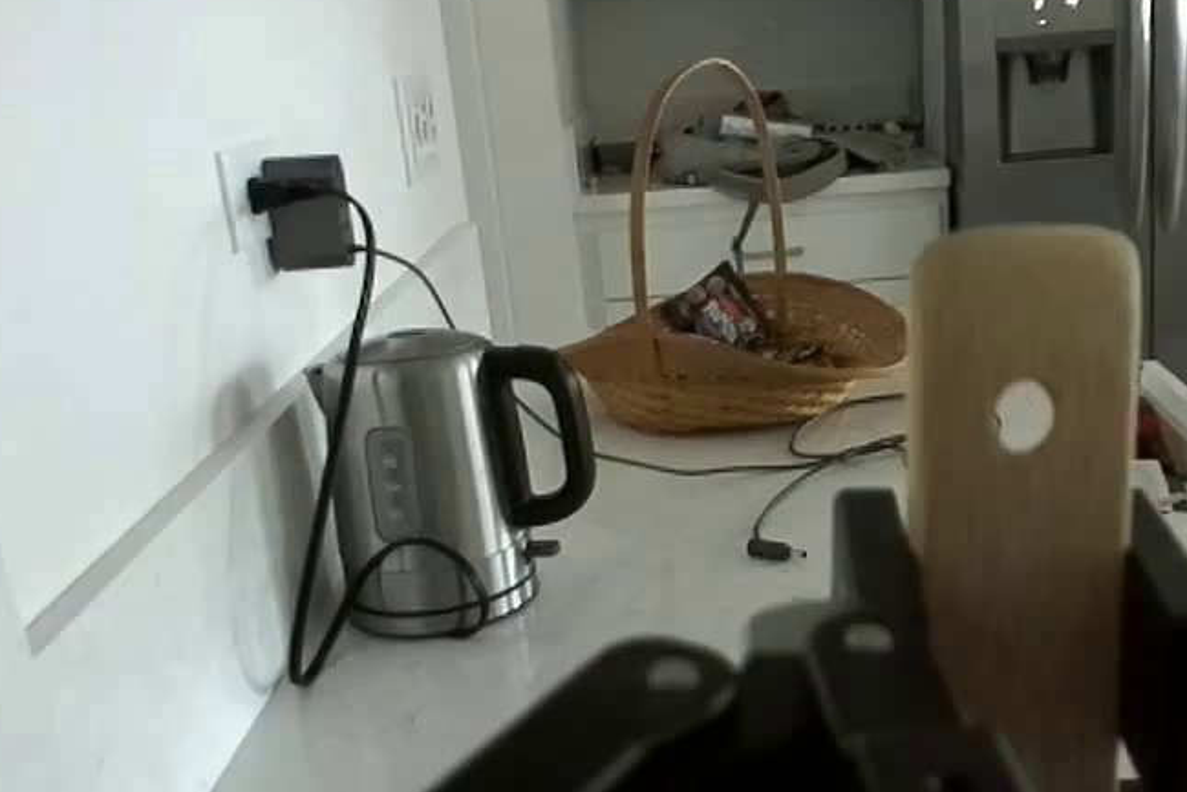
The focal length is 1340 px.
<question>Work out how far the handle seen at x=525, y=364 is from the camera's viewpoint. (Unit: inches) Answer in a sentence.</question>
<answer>The handle seen at x=525, y=364 has a depth from the camera of 35.8 inches.</answer>
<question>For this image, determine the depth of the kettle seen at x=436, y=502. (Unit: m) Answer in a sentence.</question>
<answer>From where the picture was taken, the kettle seen at x=436, y=502 is about 0.889 metres away.</answer>
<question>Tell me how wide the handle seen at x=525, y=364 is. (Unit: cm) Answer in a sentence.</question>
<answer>The estimated width of the handle seen at x=525, y=364 is 7.0 centimetres.</answer>
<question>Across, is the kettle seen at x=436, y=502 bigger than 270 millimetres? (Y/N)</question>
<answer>N</answer>
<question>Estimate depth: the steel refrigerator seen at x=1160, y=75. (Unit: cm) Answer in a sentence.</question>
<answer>The steel refrigerator seen at x=1160, y=75 has a depth from the camera of 270.8 centimetres.</answer>
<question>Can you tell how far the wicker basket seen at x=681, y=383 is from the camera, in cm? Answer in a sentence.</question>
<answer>Looking through the camera, the wicker basket seen at x=681, y=383 is about 123.7 centimetres away.</answer>
